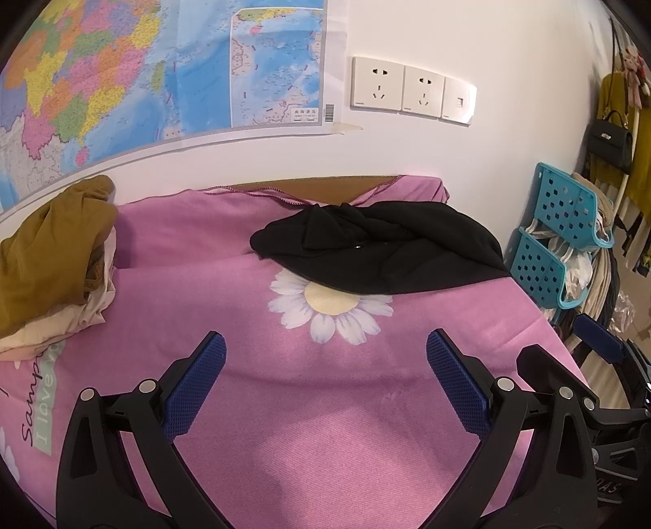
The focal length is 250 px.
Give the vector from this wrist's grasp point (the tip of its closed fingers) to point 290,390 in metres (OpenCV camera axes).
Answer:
(-0.030, 0.073, 0.060)

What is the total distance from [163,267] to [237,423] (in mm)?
242

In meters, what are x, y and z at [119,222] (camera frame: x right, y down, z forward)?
(-0.333, -0.063, 0.300)

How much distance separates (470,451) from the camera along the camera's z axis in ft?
0.471

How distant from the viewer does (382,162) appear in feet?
1.280

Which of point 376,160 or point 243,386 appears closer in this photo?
point 243,386

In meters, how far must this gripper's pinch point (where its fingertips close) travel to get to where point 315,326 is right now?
0.119

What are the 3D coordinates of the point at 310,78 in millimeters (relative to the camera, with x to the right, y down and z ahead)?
(-22, -248, 275)

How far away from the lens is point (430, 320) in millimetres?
261

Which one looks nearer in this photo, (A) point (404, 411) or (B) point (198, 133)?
(A) point (404, 411)

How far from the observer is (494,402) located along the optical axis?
5.7cm

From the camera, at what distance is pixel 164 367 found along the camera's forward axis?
187 millimetres

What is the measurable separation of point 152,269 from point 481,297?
0.453 metres

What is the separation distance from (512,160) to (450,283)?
460 millimetres

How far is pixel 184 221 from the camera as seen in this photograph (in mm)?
330

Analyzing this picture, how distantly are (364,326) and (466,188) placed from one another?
428 mm

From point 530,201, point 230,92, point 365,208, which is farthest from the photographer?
point 530,201

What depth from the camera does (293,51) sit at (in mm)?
242

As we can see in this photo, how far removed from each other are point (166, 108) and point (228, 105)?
0.091 m

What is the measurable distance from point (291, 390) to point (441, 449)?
13.9cm

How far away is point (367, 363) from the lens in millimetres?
217

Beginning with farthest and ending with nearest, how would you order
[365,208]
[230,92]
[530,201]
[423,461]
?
[530,201] → [365,208] → [230,92] → [423,461]

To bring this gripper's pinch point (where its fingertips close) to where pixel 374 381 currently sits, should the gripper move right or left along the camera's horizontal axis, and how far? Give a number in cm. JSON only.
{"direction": "right", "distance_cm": 4.2}

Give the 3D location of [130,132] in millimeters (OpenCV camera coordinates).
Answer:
(-279, -185, 241)

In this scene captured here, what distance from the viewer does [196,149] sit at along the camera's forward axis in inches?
11.67

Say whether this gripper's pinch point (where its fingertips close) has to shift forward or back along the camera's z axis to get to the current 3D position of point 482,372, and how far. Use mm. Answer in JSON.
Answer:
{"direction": "back", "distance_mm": 60}

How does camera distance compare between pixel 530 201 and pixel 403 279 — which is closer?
pixel 403 279
